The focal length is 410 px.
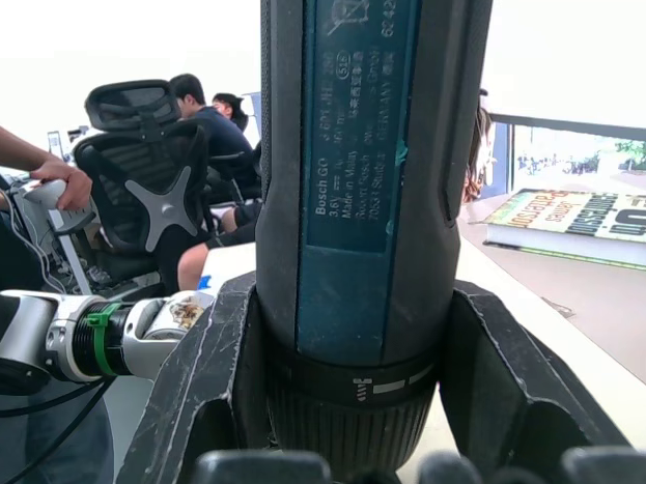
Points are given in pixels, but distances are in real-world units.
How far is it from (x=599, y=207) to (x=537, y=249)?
0.11 metres

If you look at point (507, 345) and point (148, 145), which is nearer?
point (507, 345)

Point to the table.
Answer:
[529, 321]

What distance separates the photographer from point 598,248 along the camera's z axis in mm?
469

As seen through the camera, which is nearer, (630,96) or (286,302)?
(286,302)

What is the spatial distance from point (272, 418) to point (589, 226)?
0.53 m

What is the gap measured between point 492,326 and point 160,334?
0.26m

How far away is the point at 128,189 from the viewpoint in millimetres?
1375

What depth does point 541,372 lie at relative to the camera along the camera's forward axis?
0.200 feet

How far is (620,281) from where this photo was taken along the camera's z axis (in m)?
0.43

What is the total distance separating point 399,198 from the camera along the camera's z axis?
0.06 metres

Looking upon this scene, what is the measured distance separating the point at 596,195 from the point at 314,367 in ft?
2.15

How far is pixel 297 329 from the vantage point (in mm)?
72

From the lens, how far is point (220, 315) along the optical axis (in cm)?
7.1

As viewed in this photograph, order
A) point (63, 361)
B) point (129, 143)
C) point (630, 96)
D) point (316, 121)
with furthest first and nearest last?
point (129, 143) → point (630, 96) → point (63, 361) → point (316, 121)

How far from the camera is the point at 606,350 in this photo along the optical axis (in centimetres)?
33.9

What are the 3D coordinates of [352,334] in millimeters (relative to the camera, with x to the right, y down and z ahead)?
(5, 16, 69)

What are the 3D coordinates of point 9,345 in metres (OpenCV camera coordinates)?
(-0.224, 0.074, 0.289)
